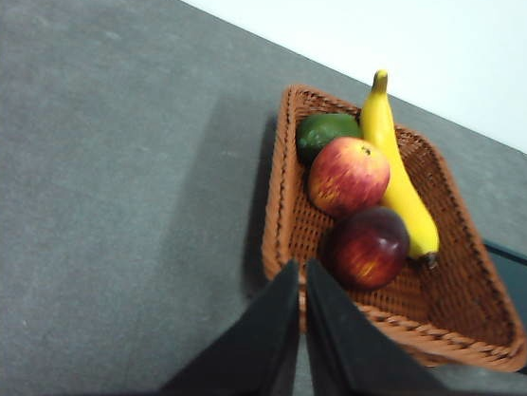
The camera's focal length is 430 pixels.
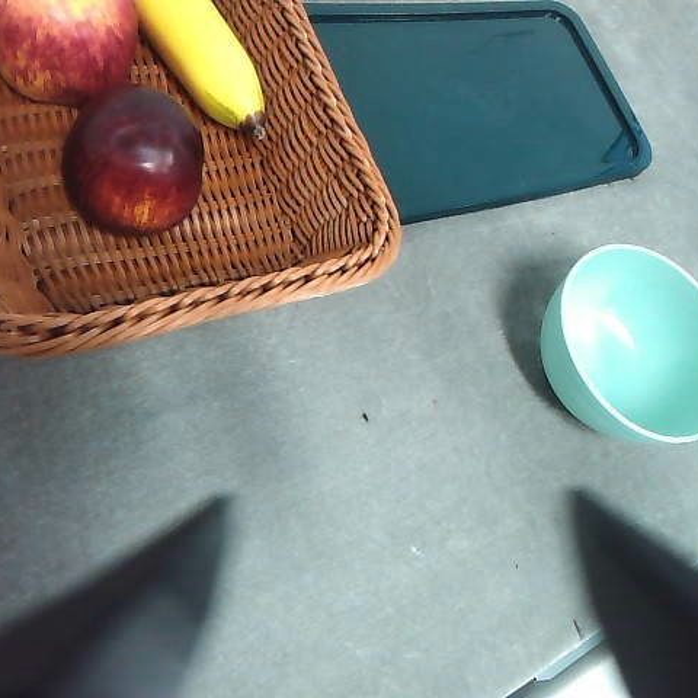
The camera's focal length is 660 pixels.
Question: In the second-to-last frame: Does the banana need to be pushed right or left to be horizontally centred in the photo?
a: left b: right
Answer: a: left

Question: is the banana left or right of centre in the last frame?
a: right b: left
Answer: b: left

